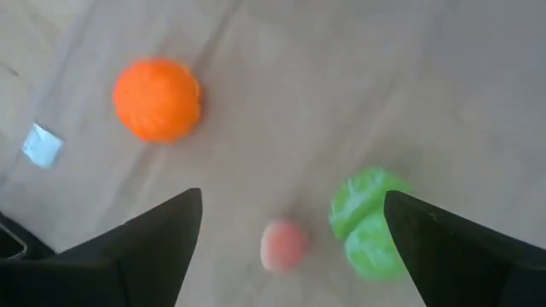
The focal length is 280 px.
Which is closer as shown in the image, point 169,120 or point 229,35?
point 169,120

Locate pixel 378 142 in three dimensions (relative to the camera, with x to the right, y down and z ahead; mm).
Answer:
(67, -7, 175)

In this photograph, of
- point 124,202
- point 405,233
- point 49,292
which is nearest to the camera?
point 49,292

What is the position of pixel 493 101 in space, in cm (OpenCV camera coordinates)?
(13.0, -3.1, 16.2)

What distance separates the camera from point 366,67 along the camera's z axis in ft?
0.568

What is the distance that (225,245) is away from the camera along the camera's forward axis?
0.199m

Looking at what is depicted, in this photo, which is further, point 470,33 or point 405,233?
point 470,33

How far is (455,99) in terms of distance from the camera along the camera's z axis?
165 millimetres

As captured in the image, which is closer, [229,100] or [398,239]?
[398,239]

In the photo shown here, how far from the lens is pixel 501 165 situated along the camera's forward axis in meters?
0.163

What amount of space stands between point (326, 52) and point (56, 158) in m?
0.218

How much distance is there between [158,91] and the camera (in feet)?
0.519

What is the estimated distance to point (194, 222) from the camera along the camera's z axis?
92mm

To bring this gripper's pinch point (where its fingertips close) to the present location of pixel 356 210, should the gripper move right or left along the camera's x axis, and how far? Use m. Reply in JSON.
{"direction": "right", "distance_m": 0.034}

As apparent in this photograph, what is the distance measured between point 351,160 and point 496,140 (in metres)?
0.084

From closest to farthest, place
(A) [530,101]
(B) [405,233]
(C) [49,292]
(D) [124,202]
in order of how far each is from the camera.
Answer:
1. (C) [49,292]
2. (B) [405,233]
3. (A) [530,101]
4. (D) [124,202]

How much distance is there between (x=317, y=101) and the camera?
0.180m

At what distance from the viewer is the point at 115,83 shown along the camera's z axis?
205mm

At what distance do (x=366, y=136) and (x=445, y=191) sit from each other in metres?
0.059

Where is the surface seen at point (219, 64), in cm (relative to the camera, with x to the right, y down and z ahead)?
(-3.6, -6.1, 18.9)

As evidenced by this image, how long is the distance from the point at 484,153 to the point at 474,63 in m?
0.054

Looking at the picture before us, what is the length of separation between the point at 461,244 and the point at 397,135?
11.3cm

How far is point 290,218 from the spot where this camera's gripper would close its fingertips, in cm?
8.4

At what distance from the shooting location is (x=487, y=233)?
6.6 centimetres

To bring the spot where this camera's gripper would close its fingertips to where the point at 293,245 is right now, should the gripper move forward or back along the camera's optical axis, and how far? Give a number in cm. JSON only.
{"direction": "forward", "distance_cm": 5.5}

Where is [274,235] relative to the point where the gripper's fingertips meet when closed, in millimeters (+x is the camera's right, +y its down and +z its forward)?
(-9, 31, 58)

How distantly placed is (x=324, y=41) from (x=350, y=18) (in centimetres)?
2.0
